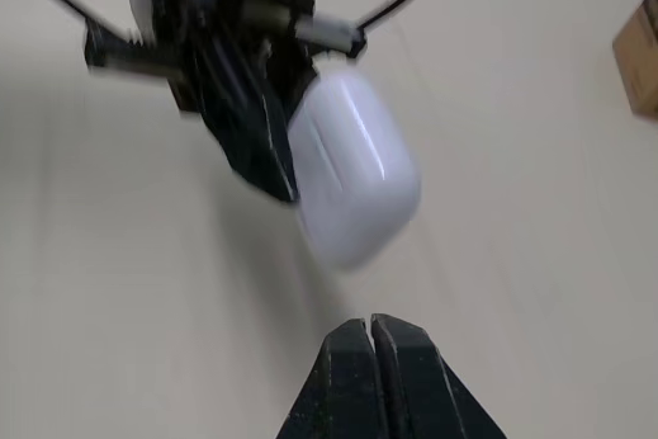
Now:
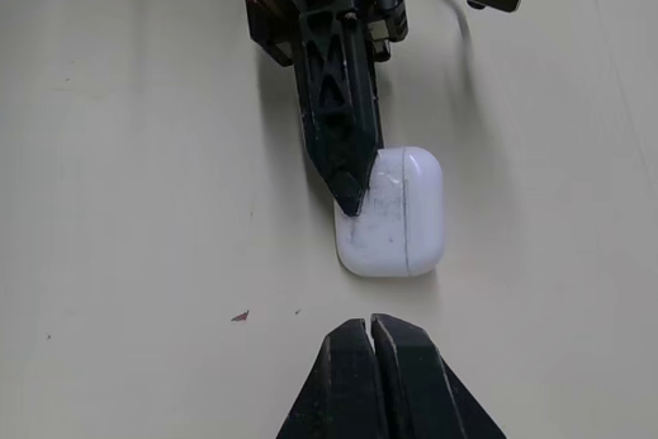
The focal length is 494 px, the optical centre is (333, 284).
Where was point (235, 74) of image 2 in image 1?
[143, 218]
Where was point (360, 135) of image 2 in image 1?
moved
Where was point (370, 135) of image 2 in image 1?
moved
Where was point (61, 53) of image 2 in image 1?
[0, 217]
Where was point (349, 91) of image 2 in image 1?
moved
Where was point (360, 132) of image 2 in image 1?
moved
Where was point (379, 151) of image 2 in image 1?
moved
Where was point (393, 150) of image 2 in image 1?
moved
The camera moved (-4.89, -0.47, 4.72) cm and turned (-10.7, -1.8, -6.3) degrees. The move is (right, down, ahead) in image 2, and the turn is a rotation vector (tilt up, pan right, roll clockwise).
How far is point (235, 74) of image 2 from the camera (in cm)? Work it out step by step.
Same point in image 1: (143, 218)
Lens distortion: small
With the camera's turn undone = (143, 218) rotated by (10.7, 1.8, 6.3) degrees = (166, 101)
Shift in x = 166 - 235 = -69 px
Pixels from centre = 166 - 333 = -167 px
Depth = (focal length * move right - pixels from centre * move ahead) / shift = (494 * (-4.89) - (-167) * 4.72) / (-69) = (-2415.66 - (-788.24)) / (-69) = -1627.42 / (-69) = 23.6 cm
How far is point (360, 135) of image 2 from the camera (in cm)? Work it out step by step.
Same point in image 1: it moved, so can't triangulate
Depth by eye: about 19.3 cm
